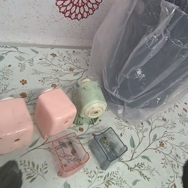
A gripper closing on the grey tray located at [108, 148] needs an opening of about 0.068 m.
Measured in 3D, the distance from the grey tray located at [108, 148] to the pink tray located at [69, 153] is 0.082 m.
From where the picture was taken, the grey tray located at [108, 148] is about 0.370 m away.
